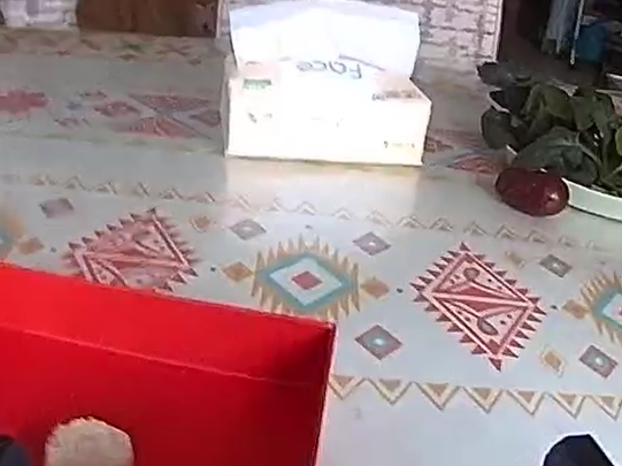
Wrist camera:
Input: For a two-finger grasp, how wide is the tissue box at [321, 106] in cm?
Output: Roughly 7.0 cm.
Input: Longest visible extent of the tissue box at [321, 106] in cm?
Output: Roughly 14.2 cm.
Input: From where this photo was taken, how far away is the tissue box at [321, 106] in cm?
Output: Roughly 46.7 cm.
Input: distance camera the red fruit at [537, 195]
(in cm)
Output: Roughly 44.8 cm.
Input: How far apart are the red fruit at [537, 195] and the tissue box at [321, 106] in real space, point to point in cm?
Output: Roughly 15.6 cm.
